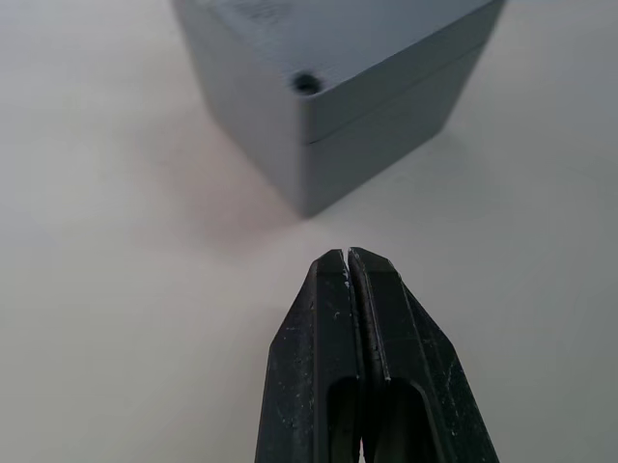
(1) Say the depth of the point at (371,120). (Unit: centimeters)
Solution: Roughly 11.4 cm.
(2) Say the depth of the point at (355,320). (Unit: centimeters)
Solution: Roughly 6.7 cm.
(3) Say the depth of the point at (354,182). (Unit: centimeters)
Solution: Roughly 14.3 cm.
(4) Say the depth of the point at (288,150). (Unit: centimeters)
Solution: Roughly 11.3 cm.
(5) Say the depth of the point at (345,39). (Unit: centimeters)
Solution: Roughly 10.0 cm.
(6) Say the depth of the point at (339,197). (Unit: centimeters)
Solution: Roughly 14.4 cm.
